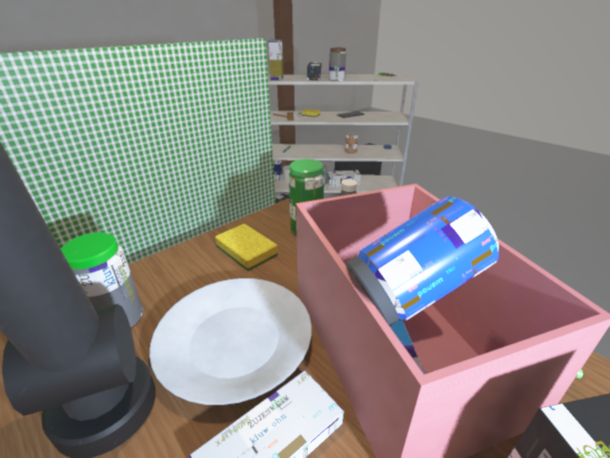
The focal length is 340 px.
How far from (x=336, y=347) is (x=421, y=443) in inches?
5.72

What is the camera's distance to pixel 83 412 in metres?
0.358

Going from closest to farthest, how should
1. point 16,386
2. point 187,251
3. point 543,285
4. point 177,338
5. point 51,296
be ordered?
point 51,296 → point 16,386 → point 543,285 → point 177,338 → point 187,251

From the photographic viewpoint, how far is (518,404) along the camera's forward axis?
1.093ft

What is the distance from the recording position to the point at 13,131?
1.702ft

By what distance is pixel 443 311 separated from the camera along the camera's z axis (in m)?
0.523

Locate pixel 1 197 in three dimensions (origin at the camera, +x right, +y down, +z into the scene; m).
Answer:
(-0.196, -0.021, 0.221)

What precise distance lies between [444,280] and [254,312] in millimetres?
314

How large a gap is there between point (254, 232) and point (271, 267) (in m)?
0.093

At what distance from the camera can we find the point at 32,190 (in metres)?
0.564

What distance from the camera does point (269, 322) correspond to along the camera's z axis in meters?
0.518

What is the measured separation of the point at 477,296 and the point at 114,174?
0.641 metres

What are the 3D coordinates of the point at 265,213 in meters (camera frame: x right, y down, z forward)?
(-0.094, -0.037, 0.813)

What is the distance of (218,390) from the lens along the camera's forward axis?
0.415m

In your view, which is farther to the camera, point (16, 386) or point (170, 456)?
point (170, 456)

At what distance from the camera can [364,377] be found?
354 millimetres

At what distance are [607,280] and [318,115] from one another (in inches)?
73.96

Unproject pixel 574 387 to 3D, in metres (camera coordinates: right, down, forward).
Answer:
(0.337, 0.199, 0.429)

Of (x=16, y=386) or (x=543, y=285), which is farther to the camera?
(x=543, y=285)

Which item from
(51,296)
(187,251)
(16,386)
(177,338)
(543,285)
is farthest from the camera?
(187,251)

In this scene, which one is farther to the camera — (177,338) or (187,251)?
(187,251)

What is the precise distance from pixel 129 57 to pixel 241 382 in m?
0.554

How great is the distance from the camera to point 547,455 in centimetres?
24.0
